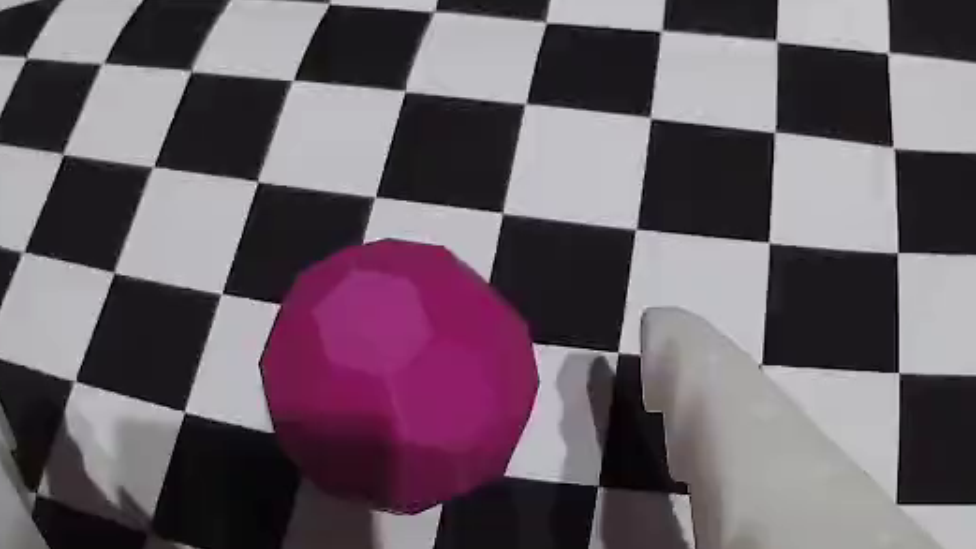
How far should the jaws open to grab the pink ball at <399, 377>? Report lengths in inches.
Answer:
The pink ball at <399, 377> has a width of 1.2 inches.
